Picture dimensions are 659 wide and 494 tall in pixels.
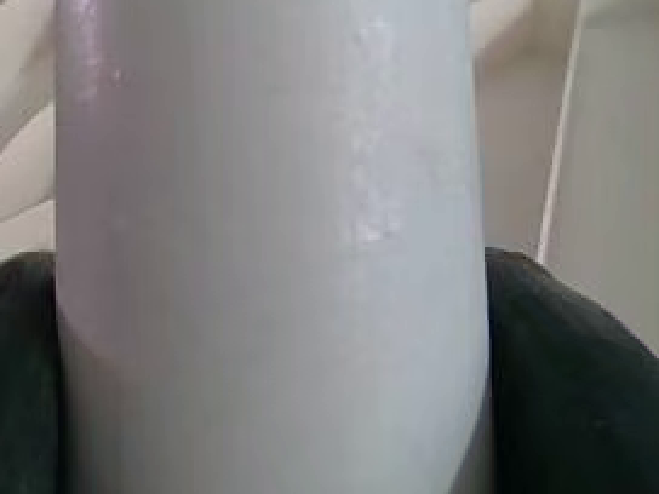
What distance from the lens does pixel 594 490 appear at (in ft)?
0.214

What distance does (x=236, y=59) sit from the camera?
6.8 centimetres

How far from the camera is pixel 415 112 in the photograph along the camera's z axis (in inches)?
2.87

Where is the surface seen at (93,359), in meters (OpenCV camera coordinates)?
(-0.018, 0.008, 0.072)

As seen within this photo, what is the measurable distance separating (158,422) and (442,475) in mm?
20

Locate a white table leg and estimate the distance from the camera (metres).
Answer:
[258, 129], 0.068 metres

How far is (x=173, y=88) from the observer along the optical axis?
69 millimetres

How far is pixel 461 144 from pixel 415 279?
12mm

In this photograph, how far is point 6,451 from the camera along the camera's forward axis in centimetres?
6.2

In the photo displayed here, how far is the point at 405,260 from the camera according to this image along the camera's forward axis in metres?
0.072

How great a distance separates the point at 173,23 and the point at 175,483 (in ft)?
0.107

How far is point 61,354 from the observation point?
0.074 metres

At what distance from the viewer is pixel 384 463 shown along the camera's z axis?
0.069 meters

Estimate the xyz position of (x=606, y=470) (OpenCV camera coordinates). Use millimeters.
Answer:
(17, 14, 65)
